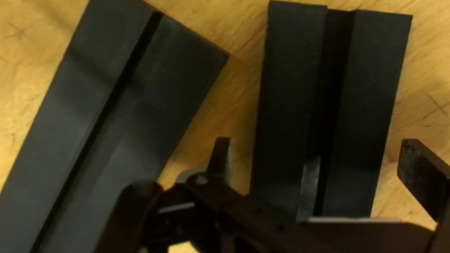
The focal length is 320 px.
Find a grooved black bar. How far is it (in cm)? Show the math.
Location: (116, 16)
Edges: (36, 115), (89, 140)
Size in the image = √((89 - 36)² + (140 - 115)²) = 59 px
Physical size ≈ 2.6 cm
Depth = focal length × physical size / size in the image = 320 × 2.6 / 59 = 14.1 cm
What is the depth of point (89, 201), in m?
0.165
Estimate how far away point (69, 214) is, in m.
0.170
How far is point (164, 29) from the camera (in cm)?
14.4
